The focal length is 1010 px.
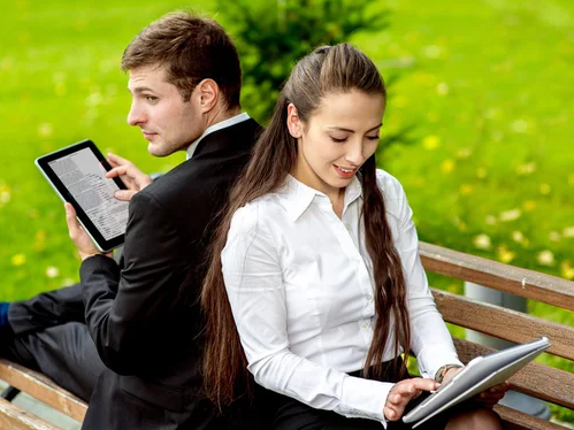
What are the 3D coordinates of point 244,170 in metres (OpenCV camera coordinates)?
(-0.12, -0.13, 2.90)

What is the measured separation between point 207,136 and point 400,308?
2.48 ft

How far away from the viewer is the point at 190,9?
10.4ft

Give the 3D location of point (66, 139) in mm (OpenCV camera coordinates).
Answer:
(-2040, -696, 9249)

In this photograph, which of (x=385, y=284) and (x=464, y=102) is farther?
(x=464, y=102)

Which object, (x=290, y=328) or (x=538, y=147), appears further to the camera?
(x=538, y=147)

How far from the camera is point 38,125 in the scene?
32.0ft

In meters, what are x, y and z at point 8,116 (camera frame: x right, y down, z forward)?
(-2.80, -0.99, 10.05)

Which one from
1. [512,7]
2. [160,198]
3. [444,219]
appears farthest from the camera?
[512,7]

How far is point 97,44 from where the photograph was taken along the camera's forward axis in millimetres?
12756

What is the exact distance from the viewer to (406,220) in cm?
306

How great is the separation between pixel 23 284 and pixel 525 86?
5.79 metres

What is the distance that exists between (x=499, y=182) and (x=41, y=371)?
4651mm

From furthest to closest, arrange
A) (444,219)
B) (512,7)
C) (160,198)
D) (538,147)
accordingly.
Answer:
(512,7), (538,147), (444,219), (160,198)

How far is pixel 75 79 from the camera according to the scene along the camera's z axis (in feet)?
37.2

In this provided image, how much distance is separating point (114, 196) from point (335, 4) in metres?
2.94

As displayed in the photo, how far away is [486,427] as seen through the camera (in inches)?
100

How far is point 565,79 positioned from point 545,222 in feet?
12.9

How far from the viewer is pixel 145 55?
2.98m

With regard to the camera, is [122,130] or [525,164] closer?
[525,164]

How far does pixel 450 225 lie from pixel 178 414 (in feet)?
13.5

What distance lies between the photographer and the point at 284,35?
5772mm

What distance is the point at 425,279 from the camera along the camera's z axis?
120 inches
